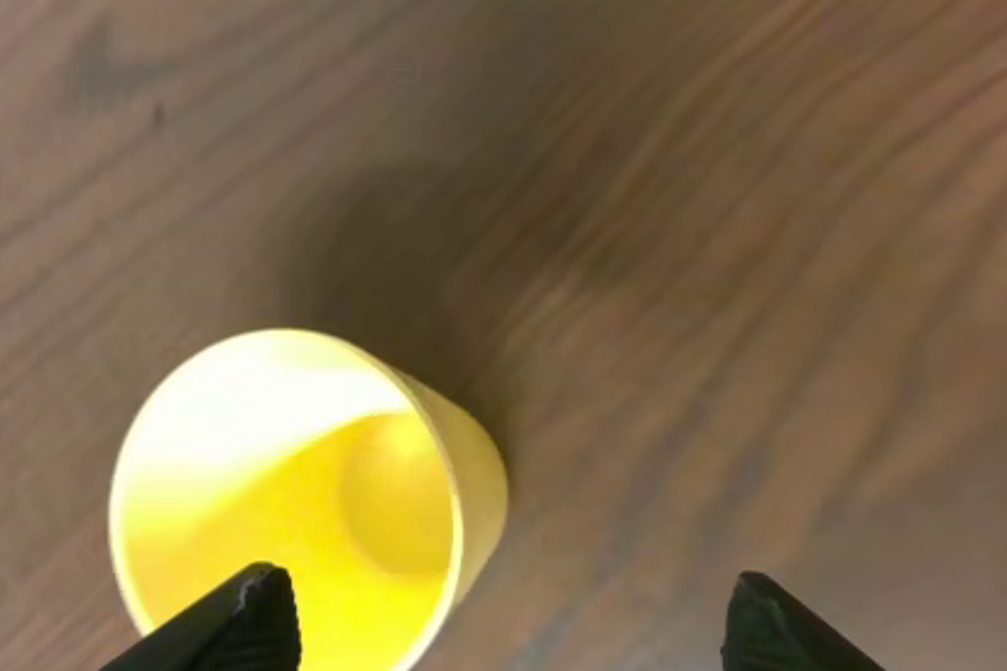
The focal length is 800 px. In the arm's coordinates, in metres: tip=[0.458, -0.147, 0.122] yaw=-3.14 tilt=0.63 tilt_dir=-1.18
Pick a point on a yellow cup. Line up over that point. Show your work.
Yellow cup: at (300, 508)
Going straight down, the gripper lands at: (626, 538)
Offset right in the image ≈ -0.086 m
Offset up in the image ≈ 0.008 m
Image right, in the arm's axes = (cos(yaw), sin(yaw)) = (cos(-3.14), sin(-3.14)) = (-1.000, -0.002)
Image up, in the arm's axes = (-sin(yaw), cos(yaw)) = (0.002, -1.000)
Move = offset right × image right + offset up × image up = -0.086 × (-1.000, -0.002) + 0.008 × (0.002, -1.000) = (0.086, -0.008) m
Target = tip + move = (0.458, -0.147) + (0.086, -0.008) = (0.544, -0.155) m
Distance to move = √(0.086² + (-0.008)²) = 0.086 m
Lined up before moving (within 0.02 m)? 0.086 ≥ 0.02, so no
